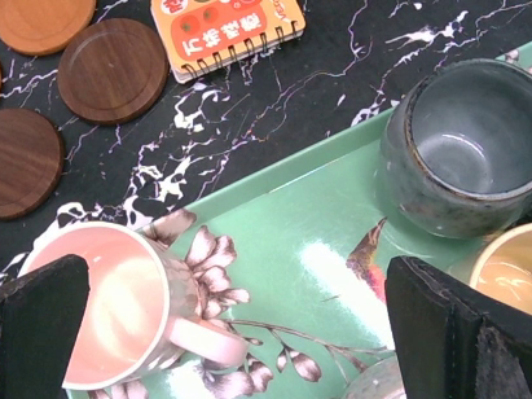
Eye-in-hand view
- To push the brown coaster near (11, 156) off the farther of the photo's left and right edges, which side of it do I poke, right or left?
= left
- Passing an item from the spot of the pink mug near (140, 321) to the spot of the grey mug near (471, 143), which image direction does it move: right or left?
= right
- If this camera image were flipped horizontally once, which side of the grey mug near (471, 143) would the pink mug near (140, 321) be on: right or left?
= right
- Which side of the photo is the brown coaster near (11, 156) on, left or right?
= left
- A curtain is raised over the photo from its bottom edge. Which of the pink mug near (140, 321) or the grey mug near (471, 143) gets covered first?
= the pink mug
